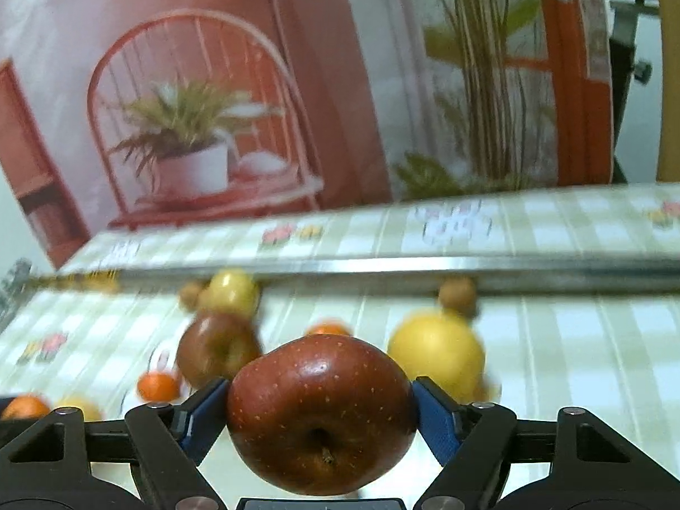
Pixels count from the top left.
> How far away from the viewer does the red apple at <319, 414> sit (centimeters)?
11.5 cm
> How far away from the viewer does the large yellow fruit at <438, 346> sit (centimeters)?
23.6 cm
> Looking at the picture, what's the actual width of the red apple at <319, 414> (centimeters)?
5.6 cm
